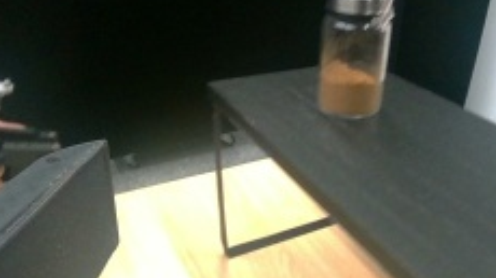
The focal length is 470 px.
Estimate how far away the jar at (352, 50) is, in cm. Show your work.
True size ≈ 5.3 cm
Edge pixels: (322, 47), (386, 54)
Size in the image = √((386 − 322)² + (54 − 47)²) = 64 px
Distance from the camera = focal length × true size ÷ size in the image = 470 × 5.3 ÷ 64 = 38.9 cm
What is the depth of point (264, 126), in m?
0.378
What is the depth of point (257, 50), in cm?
118.1
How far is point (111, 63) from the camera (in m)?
1.022
